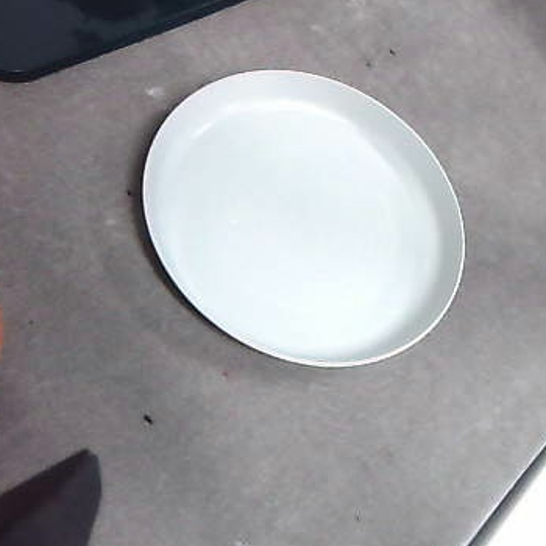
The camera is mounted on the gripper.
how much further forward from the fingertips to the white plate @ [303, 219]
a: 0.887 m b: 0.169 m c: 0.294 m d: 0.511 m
c
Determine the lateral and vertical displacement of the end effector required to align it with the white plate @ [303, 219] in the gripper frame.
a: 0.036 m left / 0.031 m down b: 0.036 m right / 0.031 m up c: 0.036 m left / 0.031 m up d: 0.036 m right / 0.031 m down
a
